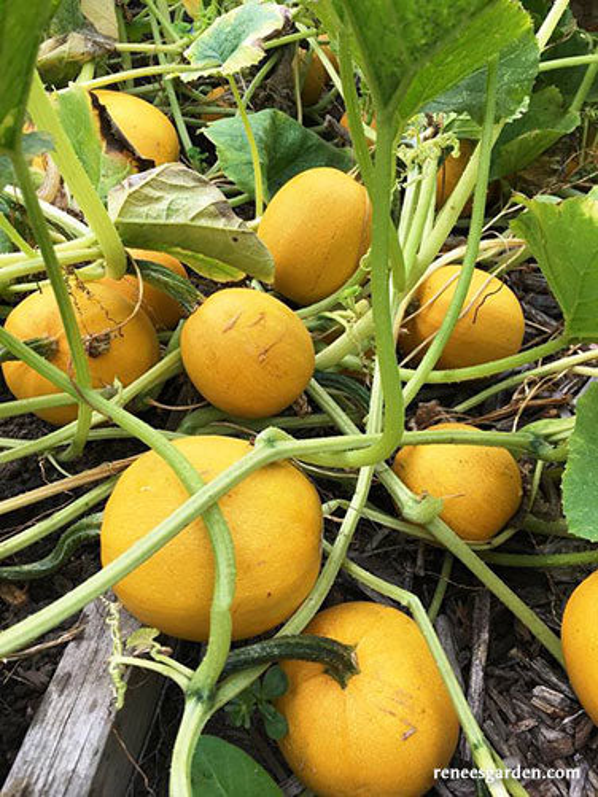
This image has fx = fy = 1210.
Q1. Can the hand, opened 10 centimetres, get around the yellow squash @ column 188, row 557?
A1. No

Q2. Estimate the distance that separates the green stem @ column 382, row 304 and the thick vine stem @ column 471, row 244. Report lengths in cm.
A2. 22.1

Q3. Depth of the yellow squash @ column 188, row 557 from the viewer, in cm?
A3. 76.3

